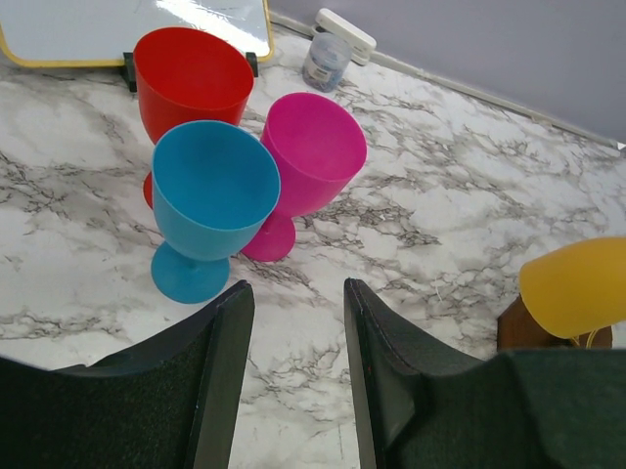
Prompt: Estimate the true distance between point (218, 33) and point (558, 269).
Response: It comes to 45.9 centimeters.

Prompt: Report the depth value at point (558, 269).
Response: That's 34.2 centimeters.

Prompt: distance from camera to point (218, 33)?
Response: The camera is 47.0 centimeters from point (218, 33).

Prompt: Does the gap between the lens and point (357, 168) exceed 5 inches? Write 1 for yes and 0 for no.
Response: 1

